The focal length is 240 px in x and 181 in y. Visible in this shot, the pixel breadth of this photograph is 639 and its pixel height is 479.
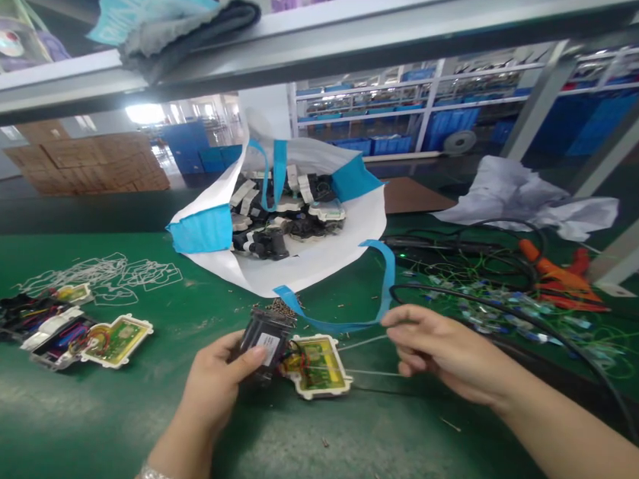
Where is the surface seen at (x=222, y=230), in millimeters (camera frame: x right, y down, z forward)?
(-147, -18, 346)

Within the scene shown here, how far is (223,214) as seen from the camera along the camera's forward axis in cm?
34.0

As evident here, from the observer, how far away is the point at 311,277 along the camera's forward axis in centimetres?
40.5

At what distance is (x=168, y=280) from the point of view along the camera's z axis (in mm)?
476

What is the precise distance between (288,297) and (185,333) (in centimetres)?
19.1

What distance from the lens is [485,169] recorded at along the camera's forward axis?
0.660 m

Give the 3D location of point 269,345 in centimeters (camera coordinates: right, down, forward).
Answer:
(-5.2, 14.4, 24.4)

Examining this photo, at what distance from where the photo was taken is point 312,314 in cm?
40.9

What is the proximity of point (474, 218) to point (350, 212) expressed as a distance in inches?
14.24

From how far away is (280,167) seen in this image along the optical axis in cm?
43.3

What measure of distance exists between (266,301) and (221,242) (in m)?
0.176

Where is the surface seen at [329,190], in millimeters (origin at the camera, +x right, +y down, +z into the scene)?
(18, -146, 563)

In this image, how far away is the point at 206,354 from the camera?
0.229 metres

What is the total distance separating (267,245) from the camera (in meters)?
0.532

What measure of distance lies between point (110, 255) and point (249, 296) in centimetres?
46.8

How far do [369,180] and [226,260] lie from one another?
1.074ft

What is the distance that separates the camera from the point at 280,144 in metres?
0.417
